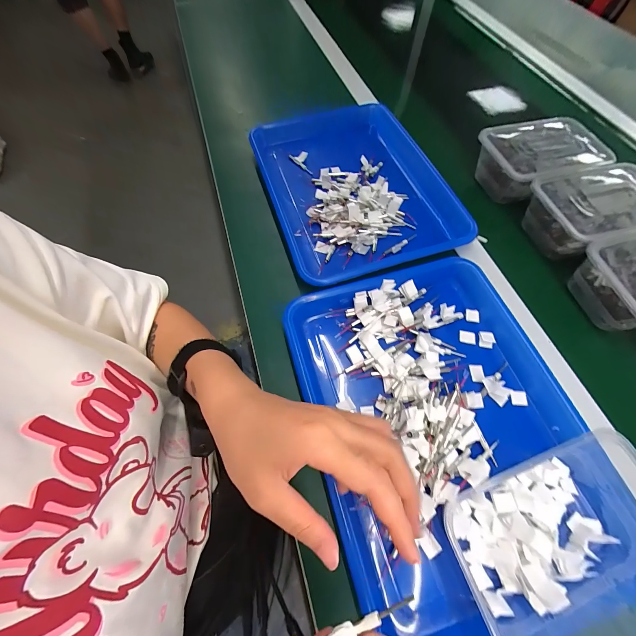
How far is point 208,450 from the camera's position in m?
0.264

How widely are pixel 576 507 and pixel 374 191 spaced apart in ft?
1.378

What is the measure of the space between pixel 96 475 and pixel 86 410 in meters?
0.041

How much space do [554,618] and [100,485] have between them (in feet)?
1.097

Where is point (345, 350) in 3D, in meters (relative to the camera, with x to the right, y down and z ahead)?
(0.031, 0.037, 0.315)

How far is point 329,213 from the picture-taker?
0.390 metres

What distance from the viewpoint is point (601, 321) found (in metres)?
0.342

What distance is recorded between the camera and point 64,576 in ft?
0.518

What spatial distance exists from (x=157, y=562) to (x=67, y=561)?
56 millimetres

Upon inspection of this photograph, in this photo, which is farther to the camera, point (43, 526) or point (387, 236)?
point (387, 236)

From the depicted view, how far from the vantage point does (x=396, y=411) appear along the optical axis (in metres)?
0.281

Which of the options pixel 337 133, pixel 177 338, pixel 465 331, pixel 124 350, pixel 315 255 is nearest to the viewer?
pixel 124 350

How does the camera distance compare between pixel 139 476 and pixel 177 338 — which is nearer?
pixel 139 476

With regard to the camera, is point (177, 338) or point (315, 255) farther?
point (315, 255)

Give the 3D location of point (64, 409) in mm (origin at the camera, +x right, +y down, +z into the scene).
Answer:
(-157, 57, 173)

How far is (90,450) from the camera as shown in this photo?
0.177 meters

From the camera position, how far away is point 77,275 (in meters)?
0.210

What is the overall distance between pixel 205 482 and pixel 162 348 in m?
0.151

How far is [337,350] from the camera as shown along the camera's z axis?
32.2 cm

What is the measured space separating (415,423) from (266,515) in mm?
148

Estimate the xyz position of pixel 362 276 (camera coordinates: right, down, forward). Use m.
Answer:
(0.054, -0.050, 0.341)

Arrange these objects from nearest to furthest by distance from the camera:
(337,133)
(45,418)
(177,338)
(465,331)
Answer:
(45,418) < (177,338) < (465,331) < (337,133)

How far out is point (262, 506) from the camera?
6.60 inches
